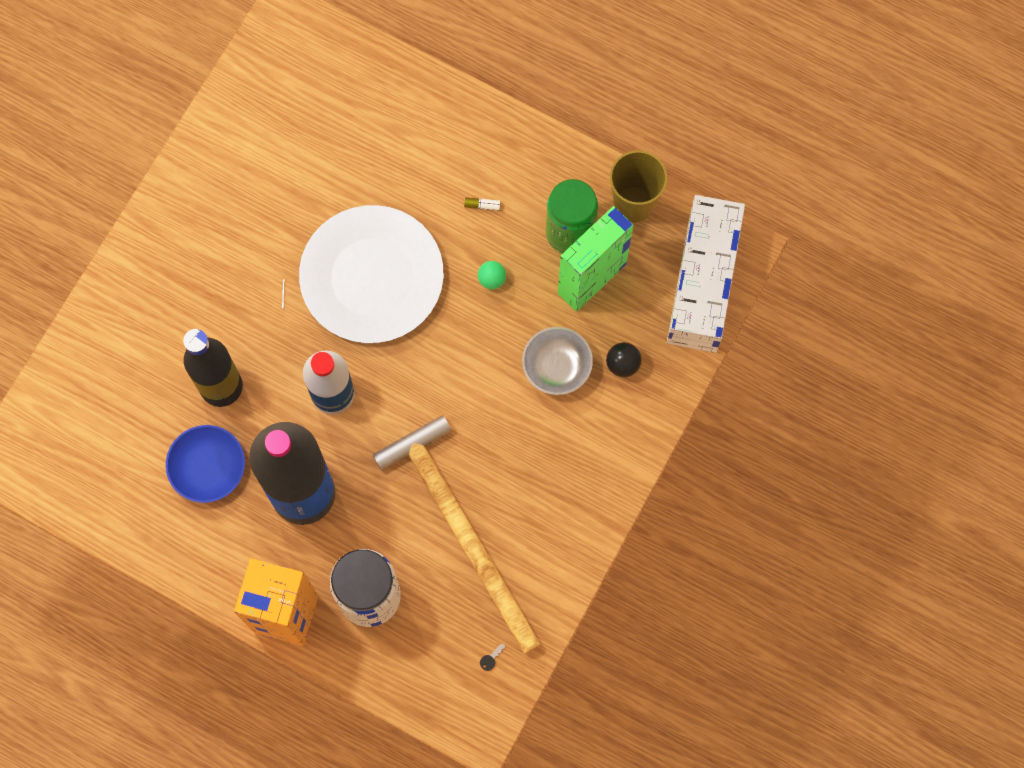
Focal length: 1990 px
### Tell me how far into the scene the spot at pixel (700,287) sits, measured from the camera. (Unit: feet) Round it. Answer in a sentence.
In camera coordinates, the spot at pixel (700,287) has a depth of 9 ft.

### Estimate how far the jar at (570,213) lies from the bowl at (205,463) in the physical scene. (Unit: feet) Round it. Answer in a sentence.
In the real scene, the bowl at (205,463) and the jar at (570,213) are separated by 2 ft, point to point.

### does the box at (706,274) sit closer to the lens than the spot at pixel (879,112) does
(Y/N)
Y.

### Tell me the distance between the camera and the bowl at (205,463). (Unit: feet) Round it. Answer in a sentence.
Relative to the camera, the bowl at (205,463) sits at a depth of 9 ft.

